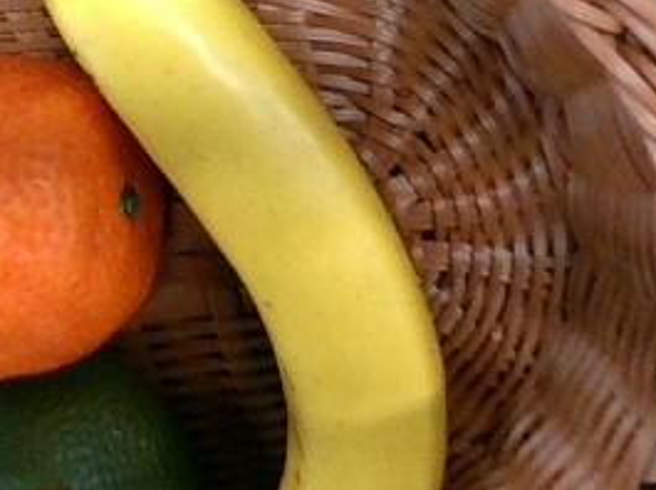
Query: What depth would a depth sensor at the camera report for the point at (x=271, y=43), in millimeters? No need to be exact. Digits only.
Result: 198
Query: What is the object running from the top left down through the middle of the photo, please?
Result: A banana
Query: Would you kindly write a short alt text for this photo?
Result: A banana, an orange citrus fruit and a dark green item rest in a brown woven basket.
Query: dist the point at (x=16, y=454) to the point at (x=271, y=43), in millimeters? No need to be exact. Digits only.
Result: 105
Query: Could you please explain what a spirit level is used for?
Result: A spirit level is used to check whether a surface is perfectly horizontal or vertical.
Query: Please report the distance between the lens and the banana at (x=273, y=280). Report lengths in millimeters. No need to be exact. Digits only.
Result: 206
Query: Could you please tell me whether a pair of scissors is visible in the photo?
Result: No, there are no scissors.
